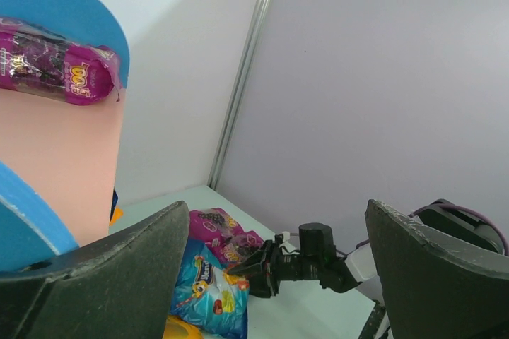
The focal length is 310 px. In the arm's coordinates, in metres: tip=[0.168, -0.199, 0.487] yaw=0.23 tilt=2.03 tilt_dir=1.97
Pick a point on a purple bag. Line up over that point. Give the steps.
Purple bag: at (35, 63)
Going straight down, the gripper lands at: (232, 325)
Gap right in the image ≈ -0.288 m
Gap up in the image ≈ 0.240 m
Image right, in the arm's axes = (cos(yaw), sin(yaw)) = (cos(0.23), sin(0.23)) = (0.974, 0.228)
Image up, in the arm's axes = (-sin(yaw), cos(yaw)) = (-0.228, 0.974)
Move = gap right · image right + gap up · image up = -0.288 · (0.974, 0.228) + 0.240 · (-0.228, 0.974) = (-0.335, 0.168) m
New position = tip + move = (0.168, -0.199) + (-0.335, 0.168) = (-0.167, -0.031) m
Length of the move = √((-0.335)² + 0.168²) = 0.375 m
Lined up before moving (within 0.02 m)? 0.375 ≥ 0.02, so no
